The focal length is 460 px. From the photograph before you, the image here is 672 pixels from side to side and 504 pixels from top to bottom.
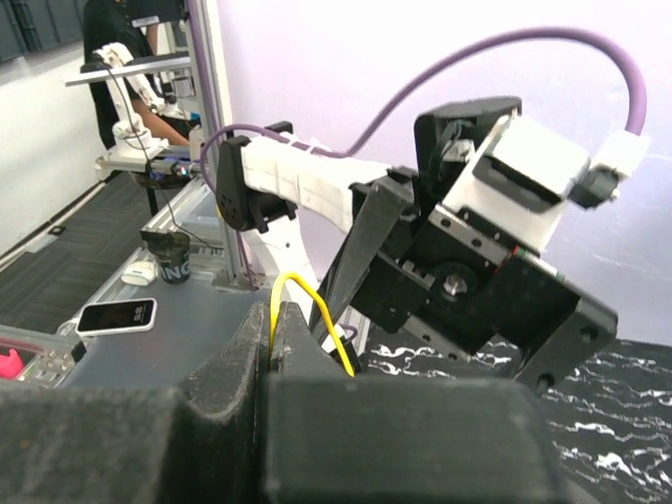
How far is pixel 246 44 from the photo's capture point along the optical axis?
2.380 feet

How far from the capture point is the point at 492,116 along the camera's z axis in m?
0.287

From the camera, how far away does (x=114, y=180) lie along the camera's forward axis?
9.955ft

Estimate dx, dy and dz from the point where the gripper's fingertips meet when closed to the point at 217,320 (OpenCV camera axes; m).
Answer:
(-0.214, 0.117, 0.734)

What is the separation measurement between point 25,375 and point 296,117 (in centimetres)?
65.7

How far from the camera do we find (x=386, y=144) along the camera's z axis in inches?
30.50

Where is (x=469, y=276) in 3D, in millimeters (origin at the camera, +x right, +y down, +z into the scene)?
(77, 14, 270)

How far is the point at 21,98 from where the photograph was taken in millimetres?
2256

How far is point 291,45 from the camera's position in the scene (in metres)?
0.713

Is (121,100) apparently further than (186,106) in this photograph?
Yes

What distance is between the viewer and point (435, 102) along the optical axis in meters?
0.721

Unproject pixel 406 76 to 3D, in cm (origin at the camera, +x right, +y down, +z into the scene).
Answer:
(10.7, -26.8, 70.6)

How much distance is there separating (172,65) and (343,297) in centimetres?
80.9

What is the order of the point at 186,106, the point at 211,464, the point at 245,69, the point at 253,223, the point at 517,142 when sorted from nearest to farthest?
the point at 211,464
the point at 517,142
the point at 253,223
the point at 245,69
the point at 186,106

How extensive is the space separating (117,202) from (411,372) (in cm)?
256.6

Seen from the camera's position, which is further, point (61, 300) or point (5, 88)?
point (5, 88)

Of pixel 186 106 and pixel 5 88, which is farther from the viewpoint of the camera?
pixel 5 88

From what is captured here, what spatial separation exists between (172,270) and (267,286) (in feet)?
0.664

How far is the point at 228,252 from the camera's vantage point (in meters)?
0.933

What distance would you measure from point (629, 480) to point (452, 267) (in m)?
0.572

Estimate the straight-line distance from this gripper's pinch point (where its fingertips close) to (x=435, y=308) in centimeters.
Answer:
16.9

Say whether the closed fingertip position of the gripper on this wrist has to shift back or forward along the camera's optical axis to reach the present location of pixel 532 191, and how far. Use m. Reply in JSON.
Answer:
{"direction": "forward", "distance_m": 0.083}

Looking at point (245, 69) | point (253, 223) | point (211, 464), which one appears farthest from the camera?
point (245, 69)

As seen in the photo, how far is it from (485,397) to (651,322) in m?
0.993

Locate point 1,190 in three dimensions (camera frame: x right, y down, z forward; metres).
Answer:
(-1.725, -0.317, 2.203)

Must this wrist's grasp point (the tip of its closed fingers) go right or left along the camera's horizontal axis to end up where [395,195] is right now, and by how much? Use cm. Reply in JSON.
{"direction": "right", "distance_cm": 5.1}

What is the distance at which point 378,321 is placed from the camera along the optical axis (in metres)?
0.306
